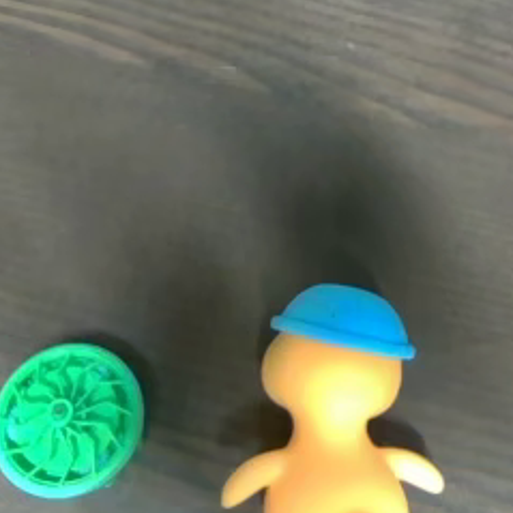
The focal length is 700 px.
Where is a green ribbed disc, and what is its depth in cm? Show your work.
Position in the image: (67, 417)
Endpoints: (66, 344), (66, 499)
Span in pixels = 499 - 344 = 155 px
Real span: about 5.2 cm
Depth = focal length * real span / span in pixels = 700 * 5.2 / 155 = 23.5 cm
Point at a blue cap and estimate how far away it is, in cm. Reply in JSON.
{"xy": [344, 318], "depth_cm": 24.9}
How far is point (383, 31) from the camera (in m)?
0.370
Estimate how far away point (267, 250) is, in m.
0.307
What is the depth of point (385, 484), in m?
0.232
